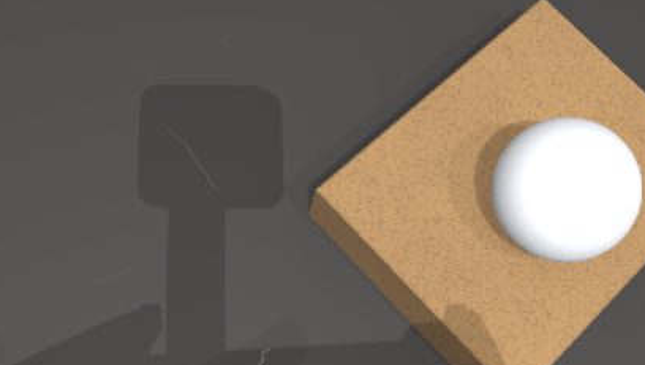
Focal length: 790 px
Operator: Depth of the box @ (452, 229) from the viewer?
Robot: Depth: 22.9cm.
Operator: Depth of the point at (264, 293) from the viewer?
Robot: Depth: 24.2cm.
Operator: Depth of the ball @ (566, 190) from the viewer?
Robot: Depth: 19.5cm.
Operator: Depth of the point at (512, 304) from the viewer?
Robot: Depth: 22.3cm.
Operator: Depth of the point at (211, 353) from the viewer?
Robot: Depth: 23.4cm.
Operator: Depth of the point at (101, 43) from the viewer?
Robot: Depth: 26.6cm.
